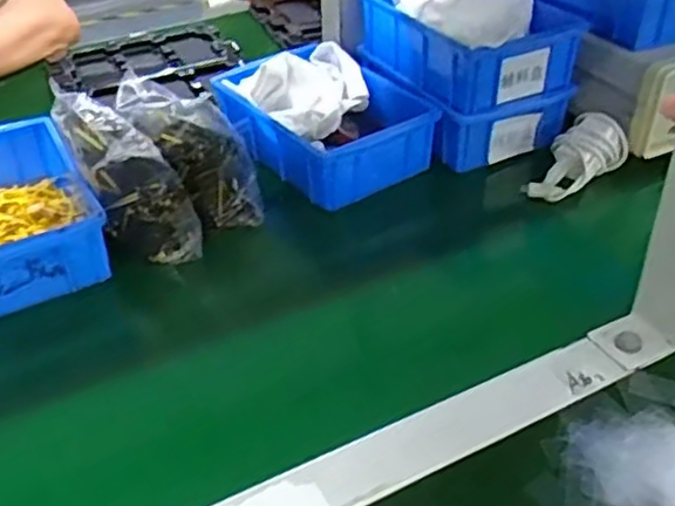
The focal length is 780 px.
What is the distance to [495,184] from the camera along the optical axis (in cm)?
78.5

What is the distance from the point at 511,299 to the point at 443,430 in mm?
372

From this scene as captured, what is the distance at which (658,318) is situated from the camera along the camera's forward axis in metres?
0.556

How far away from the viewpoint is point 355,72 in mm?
778

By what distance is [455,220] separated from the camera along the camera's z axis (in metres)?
0.840

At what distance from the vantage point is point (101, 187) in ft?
2.008

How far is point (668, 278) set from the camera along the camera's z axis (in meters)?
0.524

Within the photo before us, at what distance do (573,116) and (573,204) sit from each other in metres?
0.095

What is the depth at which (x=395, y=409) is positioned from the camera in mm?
1008

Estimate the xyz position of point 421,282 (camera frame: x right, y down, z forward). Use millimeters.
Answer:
(98, 35, 916)

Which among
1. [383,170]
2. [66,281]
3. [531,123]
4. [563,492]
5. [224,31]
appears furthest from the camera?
[224,31]

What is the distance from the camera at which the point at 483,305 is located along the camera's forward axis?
2.903 ft

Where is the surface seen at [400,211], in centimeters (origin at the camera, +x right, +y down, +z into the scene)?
(6.9, -4.6, 85.8)

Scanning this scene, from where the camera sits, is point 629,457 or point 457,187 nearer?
point 629,457

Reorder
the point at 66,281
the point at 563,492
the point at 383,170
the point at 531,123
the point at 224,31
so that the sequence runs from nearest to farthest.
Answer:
the point at 563,492 → the point at 66,281 → the point at 383,170 → the point at 531,123 → the point at 224,31

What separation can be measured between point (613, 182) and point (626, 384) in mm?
293

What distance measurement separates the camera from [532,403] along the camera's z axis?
1.715 feet

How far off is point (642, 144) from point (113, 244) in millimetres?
500

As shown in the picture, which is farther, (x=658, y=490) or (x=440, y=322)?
(x=440, y=322)

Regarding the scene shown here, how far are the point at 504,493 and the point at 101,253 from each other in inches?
13.53

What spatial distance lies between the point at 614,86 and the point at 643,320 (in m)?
0.295

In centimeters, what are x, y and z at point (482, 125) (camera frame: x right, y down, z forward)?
(13.4, -11.8, 72.4)

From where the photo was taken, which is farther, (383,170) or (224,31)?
(224,31)
